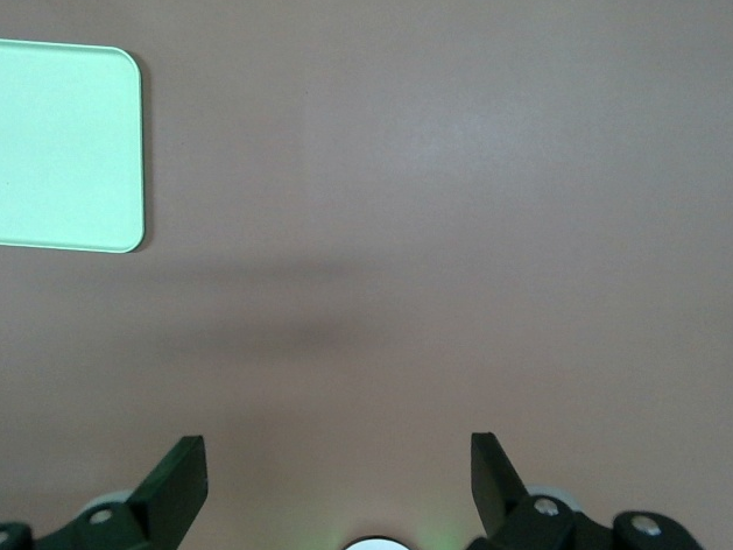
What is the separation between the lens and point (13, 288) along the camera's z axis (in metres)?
0.65

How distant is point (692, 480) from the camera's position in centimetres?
66.2

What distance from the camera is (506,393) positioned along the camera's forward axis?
649mm

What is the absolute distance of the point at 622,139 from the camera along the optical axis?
577 mm

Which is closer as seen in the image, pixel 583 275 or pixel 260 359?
pixel 583 275

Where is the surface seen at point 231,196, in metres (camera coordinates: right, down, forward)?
(-0.183, -0.107, 0.612)

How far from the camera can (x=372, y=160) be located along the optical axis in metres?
0.59

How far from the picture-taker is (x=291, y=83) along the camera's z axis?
22.88 inches

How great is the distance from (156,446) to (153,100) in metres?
0.50

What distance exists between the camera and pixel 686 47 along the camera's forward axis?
55.4 cm

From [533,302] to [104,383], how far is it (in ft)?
2.09

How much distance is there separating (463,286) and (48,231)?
58.2 cm

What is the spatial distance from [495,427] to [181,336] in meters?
0.48

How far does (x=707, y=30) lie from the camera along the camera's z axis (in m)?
0.55

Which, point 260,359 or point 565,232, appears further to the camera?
point 260,359

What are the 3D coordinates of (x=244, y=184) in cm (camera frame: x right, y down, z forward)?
(-16.5, -12.2, 60.8)

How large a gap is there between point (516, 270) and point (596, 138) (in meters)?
0.20

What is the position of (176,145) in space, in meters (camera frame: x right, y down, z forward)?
(-0.254, -0.174, 0.601)

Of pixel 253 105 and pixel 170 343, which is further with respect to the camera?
pixel 170 343

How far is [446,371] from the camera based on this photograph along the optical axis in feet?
2.12

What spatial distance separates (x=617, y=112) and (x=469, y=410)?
17.68 inches
